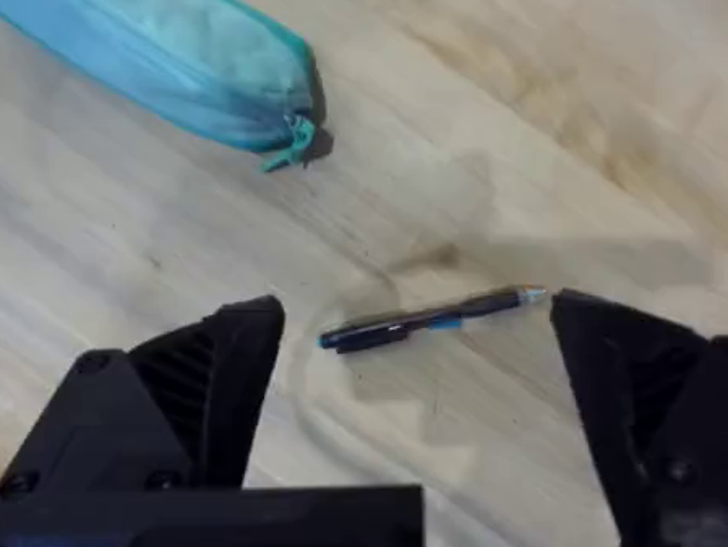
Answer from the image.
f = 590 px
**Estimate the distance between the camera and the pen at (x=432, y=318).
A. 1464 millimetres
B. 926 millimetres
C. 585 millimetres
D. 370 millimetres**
D.

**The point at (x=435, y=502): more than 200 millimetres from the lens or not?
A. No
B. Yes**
B.

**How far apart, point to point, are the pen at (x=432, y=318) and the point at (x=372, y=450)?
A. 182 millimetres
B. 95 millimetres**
B.

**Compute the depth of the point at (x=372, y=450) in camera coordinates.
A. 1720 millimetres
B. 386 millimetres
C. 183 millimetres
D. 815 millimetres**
B.

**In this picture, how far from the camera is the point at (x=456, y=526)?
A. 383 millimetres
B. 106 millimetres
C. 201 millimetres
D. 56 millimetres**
A.

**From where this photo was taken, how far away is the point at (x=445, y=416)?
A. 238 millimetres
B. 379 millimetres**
B.

